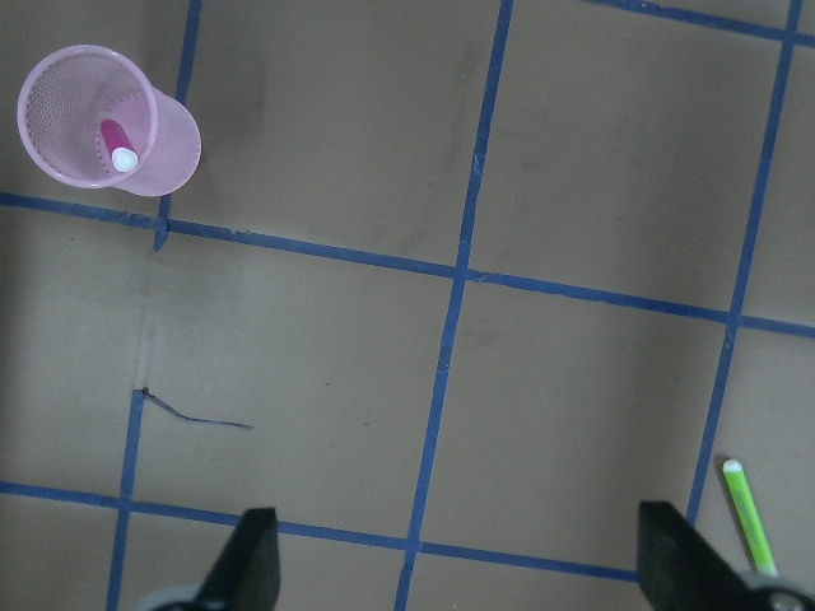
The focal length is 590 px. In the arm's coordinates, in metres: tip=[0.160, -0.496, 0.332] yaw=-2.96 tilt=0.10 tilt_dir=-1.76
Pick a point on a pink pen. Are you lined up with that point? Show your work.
Pink pen: pixel (122, 155)
Where the gripper would land: (411, 367)
Gap right in the picture ≈ -0.180 m
Gap up in the picture ≈ 0.151 m
Picture right, in the arm's axes = (cos(yaw), sin(yaw)) = (cos(-2.96), sin(-2.96)) = (-0.984, -0.181)
Picture up, in the arm's axes = (-sin(yaw), cos(yaw)) = (0.181, -0.984)
Move = gap right × picture right + gap up × picture up = -0.180 × (-0.984, -0.181) + 0.151 × (0.181, -0.984) = (0.204, -0.116) m
Target = tip + move = (0.160, -0.496) + (0.204, -0.116) = (0.364, -0.612) m
Length of the move = √(0.204² + (-0.116)²) = 0.235 m
Lined up (within 0.02 m)? 0.235 ≥ 0.02, so no
